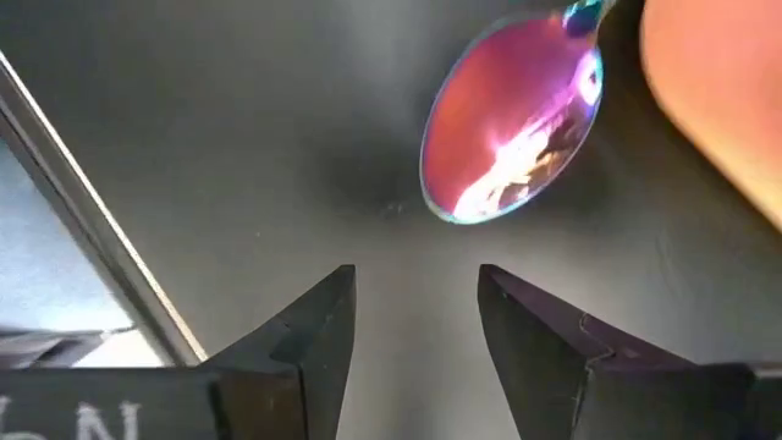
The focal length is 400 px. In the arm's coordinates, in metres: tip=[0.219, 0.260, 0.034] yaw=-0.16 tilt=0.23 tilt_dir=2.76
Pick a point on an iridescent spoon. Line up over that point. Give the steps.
Iridescent spoon: at (513, 136)
Spot straight below the gripper: (440, 238)
Offset right in the picture: about 0.019 m
Offset up in the picture: about 0.040 m
Picture right, in the arm's axes = (cos(yaw), sin(yaw)) = (cos(-0.16), sin(-0.16)) = (0.987, -0.159)
Picture up, in the arm's axes = (-sin(yaw), cos(yaw)) = (0.159, 0.987)
Move = offset right * picture right + offset up * picture up = 0.019 * (0.987, -0.159) + 0.040 * (0.159, 0.987) = (0.025, 0.036) m
Goal = tip + move = (0.219, 0.260) + (0.025, 0.036) = (0.244, 0.296) m
Length of the move = sqrt(0.025^2 + 0.036^2) = 0.044 m
Lined up before moving (within 0.02 m)? 0.044 >= 0.02, so no
